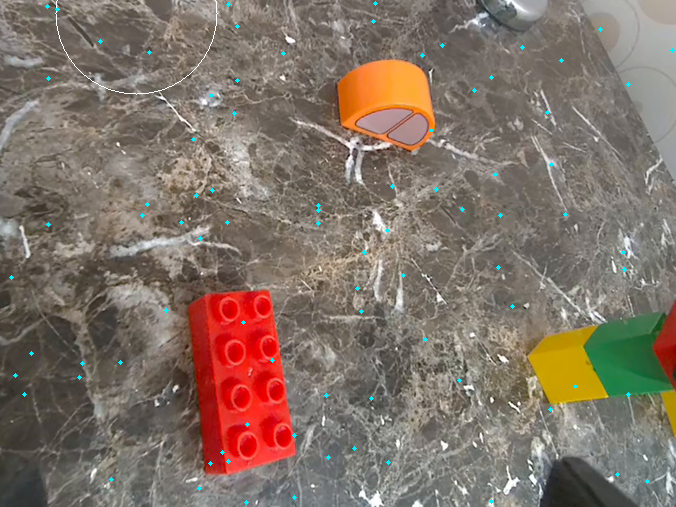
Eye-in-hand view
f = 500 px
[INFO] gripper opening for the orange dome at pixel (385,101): 5.8 cm
